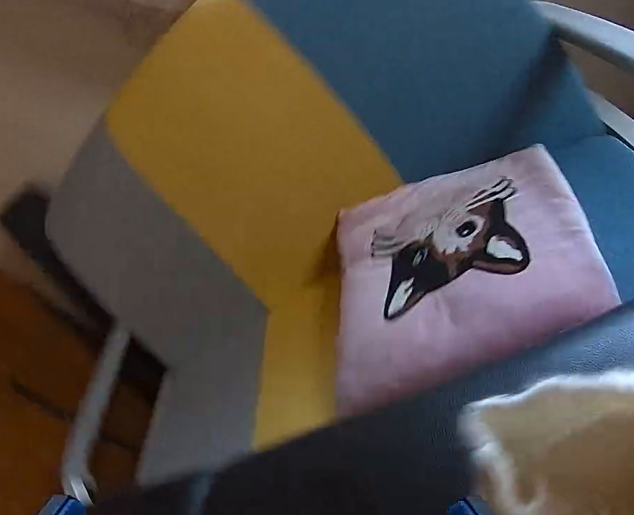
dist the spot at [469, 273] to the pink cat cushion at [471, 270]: 0.005m
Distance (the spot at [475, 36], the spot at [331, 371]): 0.603m
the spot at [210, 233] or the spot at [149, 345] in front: The spot at [210, 233]
